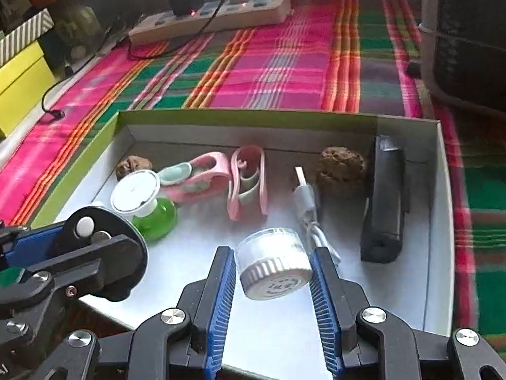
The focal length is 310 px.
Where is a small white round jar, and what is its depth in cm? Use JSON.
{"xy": [274, 272], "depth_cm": 10.2}
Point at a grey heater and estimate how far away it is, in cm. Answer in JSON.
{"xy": [496, 32], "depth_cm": 14.9}
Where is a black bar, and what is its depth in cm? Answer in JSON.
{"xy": [386, 210], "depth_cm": 14.0}
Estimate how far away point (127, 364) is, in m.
0.061
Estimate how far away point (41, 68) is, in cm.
41.0
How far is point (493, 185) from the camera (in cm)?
16.5
